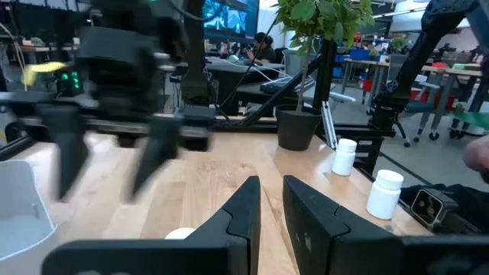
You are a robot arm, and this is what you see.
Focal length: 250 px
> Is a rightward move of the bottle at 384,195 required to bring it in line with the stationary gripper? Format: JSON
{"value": false}
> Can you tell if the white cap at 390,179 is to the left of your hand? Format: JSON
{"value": false}
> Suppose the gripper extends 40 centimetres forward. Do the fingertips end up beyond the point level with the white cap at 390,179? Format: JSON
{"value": true}
